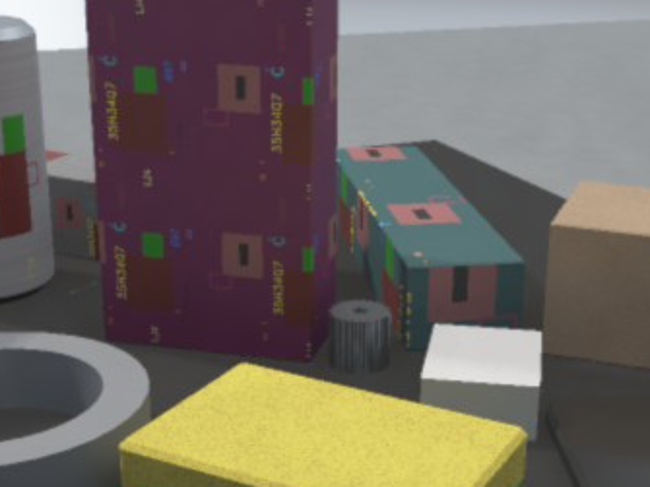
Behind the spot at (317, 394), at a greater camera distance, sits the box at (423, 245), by 11 centimetres.
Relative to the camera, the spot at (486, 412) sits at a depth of 44 centimetres.
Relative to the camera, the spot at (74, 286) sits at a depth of 59 centimetres.
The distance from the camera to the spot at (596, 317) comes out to 50 centimetres.
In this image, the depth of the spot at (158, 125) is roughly 49 centimetres.
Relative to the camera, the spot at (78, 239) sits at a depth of 62 centimetres.
